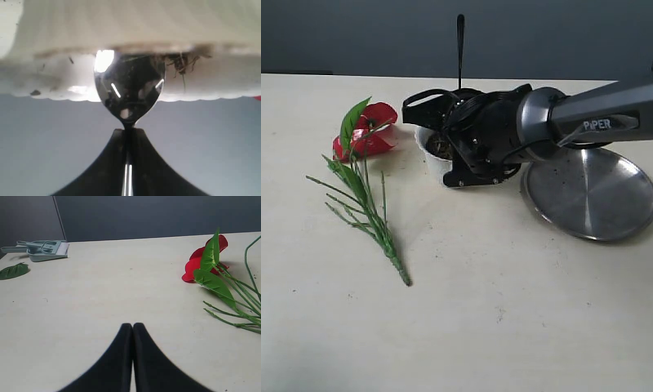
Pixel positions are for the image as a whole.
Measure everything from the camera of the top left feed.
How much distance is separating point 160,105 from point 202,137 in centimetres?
15.2

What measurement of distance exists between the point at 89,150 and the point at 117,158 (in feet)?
1.916

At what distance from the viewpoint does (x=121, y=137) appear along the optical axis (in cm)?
10.3

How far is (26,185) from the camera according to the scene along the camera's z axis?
1.974 feet

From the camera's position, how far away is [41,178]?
60.9 centimetres

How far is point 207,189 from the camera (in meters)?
0.580

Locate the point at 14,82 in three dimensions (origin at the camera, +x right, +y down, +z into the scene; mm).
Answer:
(-51, -3, 90)

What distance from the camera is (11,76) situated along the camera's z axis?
0.087 m

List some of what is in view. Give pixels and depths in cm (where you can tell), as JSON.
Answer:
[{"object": "spoon", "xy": [128, 91], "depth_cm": 10.9}, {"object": "white pot", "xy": [122, 24]}]

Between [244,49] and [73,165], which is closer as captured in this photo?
[244,49]

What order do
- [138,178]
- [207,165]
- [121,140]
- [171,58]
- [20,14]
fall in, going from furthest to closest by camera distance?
[207,165], [20,14], [171,58], [121,140], [138,178]

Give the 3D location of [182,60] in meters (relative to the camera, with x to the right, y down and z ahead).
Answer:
(0.034, -0.019, 0.128)

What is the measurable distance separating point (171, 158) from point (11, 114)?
0.499 meters

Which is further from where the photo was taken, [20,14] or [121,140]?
[20,14]

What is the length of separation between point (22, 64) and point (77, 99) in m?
0.050

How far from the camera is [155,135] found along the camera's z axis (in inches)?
24.37

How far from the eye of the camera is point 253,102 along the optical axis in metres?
0.596

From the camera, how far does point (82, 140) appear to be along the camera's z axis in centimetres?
63.0
